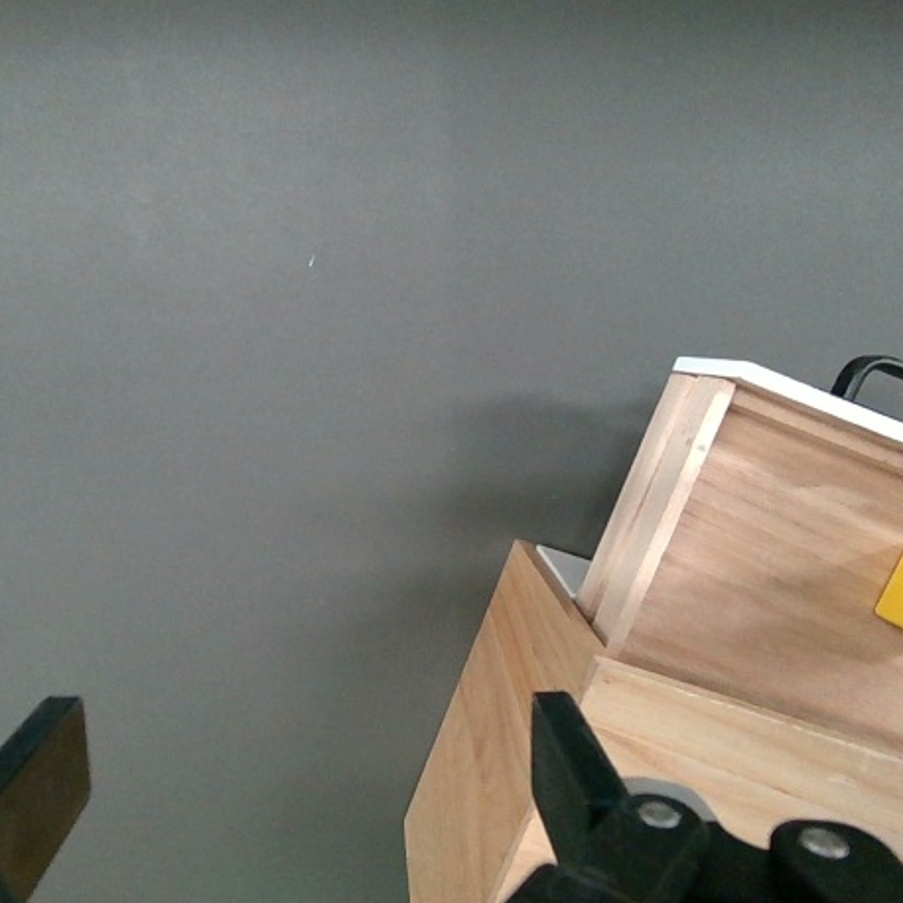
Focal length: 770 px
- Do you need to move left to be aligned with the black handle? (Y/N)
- N
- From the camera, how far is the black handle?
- 40.6 centimetres
